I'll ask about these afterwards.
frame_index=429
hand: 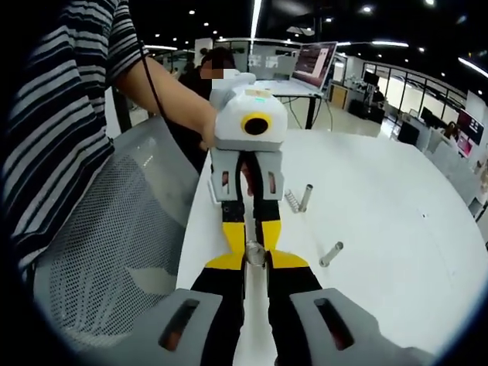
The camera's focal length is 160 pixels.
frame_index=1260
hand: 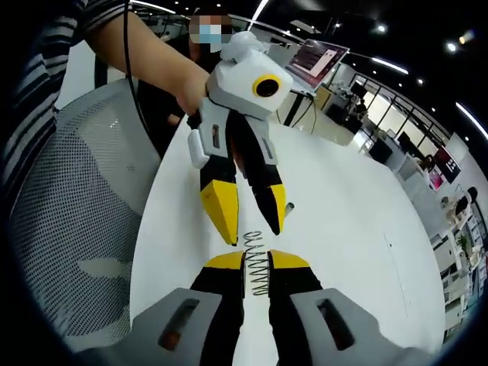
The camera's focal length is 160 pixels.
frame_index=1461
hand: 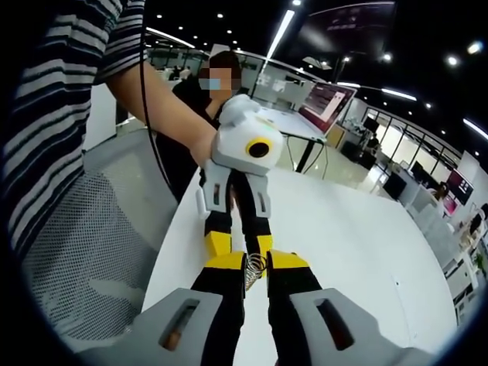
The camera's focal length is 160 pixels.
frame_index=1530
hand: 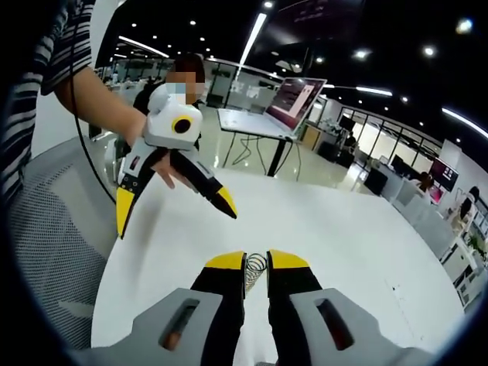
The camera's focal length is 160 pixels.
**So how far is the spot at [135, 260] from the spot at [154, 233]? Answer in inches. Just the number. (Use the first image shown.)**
2.4

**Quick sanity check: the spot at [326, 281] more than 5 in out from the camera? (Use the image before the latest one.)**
Yes.

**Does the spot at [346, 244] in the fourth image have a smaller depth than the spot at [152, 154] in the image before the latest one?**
No.

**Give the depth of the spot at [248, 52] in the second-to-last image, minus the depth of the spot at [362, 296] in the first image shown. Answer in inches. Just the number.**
167.9

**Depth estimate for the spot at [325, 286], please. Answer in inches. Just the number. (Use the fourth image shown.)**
9.2

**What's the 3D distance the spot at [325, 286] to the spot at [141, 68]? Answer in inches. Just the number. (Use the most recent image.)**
270.8

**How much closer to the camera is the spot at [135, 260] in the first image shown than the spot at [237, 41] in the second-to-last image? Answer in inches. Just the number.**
156.8

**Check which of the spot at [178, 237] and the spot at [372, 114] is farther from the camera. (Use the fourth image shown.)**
spot at [372, 114]

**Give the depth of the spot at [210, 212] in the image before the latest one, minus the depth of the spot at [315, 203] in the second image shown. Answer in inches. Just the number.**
-6.9

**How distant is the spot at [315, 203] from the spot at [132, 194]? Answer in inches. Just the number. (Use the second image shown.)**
14.1

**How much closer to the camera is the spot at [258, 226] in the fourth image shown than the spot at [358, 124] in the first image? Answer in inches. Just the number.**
116.0

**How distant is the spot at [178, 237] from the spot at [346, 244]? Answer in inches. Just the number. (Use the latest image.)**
15.7

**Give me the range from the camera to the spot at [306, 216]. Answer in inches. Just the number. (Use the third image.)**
16.4

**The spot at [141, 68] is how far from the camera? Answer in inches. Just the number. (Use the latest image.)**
155.1

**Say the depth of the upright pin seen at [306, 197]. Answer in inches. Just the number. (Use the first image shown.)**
10.7

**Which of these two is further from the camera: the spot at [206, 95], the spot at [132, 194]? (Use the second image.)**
spot at [132, 194]

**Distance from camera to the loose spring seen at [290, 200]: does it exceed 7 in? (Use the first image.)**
Yes.

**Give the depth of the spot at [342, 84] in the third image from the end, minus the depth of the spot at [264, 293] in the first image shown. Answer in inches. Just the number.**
154.3

